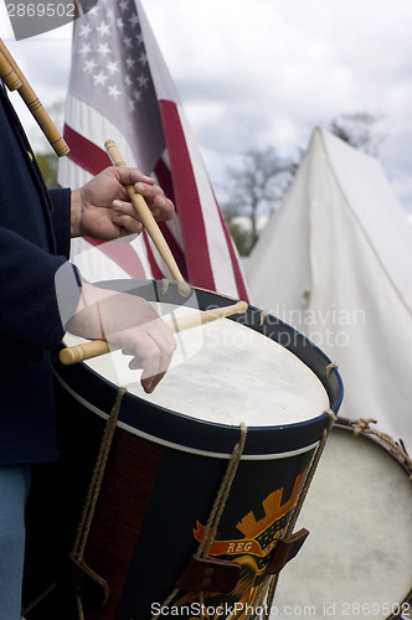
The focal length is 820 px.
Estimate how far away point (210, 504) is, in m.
1.67
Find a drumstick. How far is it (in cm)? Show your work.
Position in the image: (175, 329)
Edges: (61, 358), (245, 304)
Size in pixels = sqrt((245 - 61)^2 + (358 - 304)^2) = 192 px
Physical size: about 34.0 cm
Distance = focal length * physical size / size in pixels = 820 * 34.0 / 192 = 145.2 cm
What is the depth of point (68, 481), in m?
1.71
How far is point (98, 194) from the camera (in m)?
1.94
